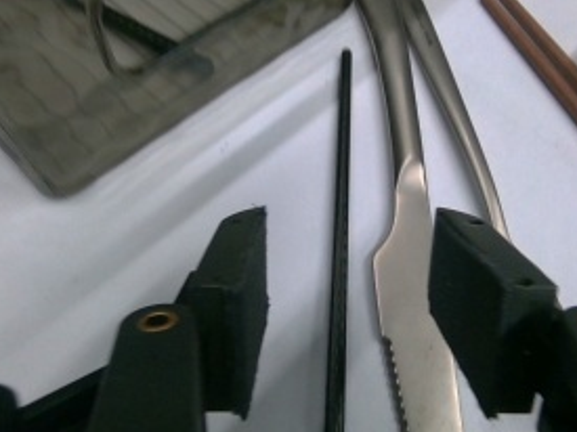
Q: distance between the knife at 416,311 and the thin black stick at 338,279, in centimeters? 2.5 centimeters.
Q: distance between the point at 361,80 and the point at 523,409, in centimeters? 14.0 centimeters.
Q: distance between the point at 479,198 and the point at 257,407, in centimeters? 10.3 centimeters.
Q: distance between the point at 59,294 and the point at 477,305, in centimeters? 11.8 centimeters.
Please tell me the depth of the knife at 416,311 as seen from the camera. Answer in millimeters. 136 millimeters.
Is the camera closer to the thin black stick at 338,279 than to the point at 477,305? No.
